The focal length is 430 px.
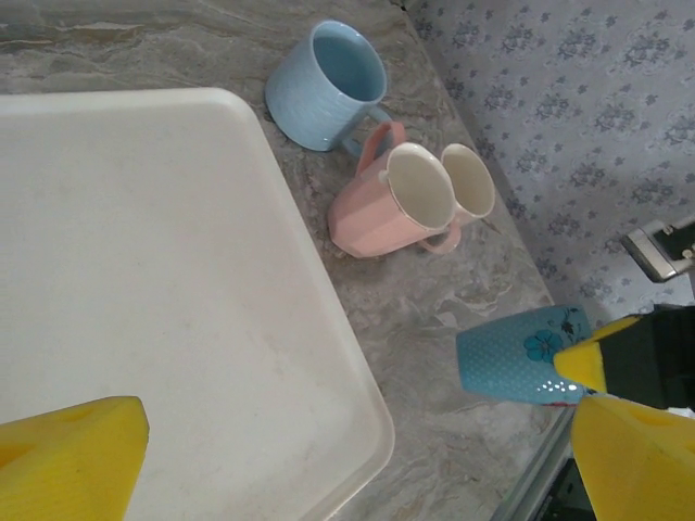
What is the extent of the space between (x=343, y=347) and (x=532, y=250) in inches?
18.73

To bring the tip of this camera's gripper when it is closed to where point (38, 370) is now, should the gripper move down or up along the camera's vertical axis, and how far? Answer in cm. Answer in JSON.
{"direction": "down", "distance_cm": 3.4}

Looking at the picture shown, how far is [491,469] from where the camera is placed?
0.477m

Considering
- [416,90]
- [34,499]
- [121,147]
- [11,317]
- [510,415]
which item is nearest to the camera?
[34,499]

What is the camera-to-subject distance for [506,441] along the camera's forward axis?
505 mm

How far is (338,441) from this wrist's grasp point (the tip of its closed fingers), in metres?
0.307

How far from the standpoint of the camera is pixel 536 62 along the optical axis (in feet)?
2.071

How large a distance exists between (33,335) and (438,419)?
368 millimetres

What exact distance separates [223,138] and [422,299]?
0.273 meters

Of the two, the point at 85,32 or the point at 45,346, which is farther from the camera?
the point at 85,32

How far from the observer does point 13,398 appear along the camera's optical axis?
0.255 m

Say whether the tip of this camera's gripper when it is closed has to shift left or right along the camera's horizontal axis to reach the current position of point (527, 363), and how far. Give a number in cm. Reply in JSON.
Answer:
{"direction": "right", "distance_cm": 13.5}

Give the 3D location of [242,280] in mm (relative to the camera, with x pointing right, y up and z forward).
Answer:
(-94, -17, 366)

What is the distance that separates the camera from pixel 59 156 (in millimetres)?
310

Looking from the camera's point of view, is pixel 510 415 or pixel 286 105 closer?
pixel 286 105

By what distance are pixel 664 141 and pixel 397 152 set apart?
42.3 centimetres

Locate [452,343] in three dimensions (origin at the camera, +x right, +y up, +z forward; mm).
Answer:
(117, -97, 500)

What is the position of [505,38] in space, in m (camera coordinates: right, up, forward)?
(0.234, 0.342, 0.648)

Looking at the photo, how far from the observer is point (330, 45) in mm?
424

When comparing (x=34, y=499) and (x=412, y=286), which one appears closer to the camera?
(x=34, y=499)

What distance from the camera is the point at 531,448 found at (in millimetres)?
528

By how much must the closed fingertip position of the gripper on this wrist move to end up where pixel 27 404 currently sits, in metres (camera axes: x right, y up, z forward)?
(-0.201, -0.053, 0.165)

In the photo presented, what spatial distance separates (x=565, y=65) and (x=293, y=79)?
0.431 meters

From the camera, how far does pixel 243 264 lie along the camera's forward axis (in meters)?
0.371

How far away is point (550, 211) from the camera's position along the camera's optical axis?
69.5 centimetres

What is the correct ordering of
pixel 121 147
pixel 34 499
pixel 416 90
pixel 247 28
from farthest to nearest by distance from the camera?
pixel 416 90 > pixel 247 28 > pixel 121 147 > pixel 34 499
